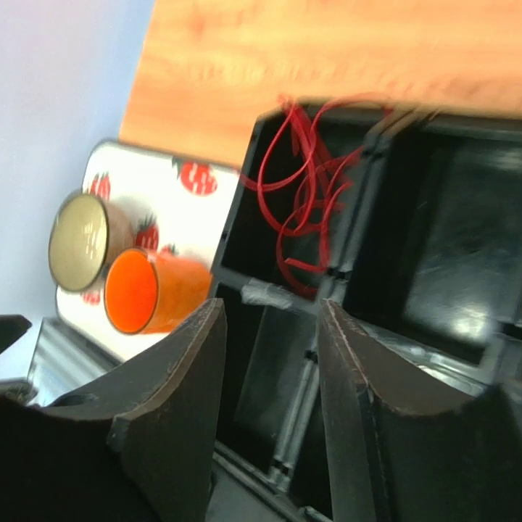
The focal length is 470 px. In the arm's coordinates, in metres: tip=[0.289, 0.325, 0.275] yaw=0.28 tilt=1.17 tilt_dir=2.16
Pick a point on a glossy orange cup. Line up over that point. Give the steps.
Glossy orange cup: pixel (158, 283)
Going straight down, the gripper lands at: (473, 329)
Gap right in the picture ≈ -0.260 m
Gap up in the picture ≈ 0.049 m
Picture right, in the arm's axes = (cos(yaw), sin(yaw)) = (cos(0.28), sin(0.28)) = (0.961, 0.276)
Picture up, in the arm's axes = (-sin(yaw), cos(yaw)) = (-0.276, 0.961)
Move = gap right · picture right + gap up · picture up = -0.260 · (0.961, 0.276) + 0.049 · (-0.276, 0.961) = (-0.263, -0.025) m
Goal = tip + move = (0.289, 0.325) + (-0.263, -0.025) = (0.026, 0.300) m
Length of the move = √((-0.263)² + (-0.025)²) = 0.264 m
Already lined up (within 0.02 m)? 0.264 ≥ 0.02, so no
